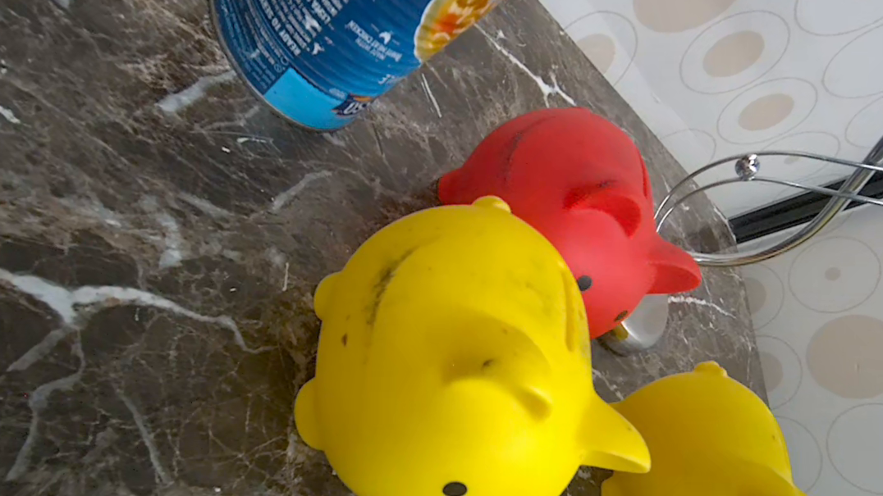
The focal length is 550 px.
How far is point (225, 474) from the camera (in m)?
0.19
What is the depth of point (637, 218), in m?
0.23
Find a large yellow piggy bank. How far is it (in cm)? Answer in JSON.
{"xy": [450, 409], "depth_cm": 16.0}
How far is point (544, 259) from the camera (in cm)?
18.7
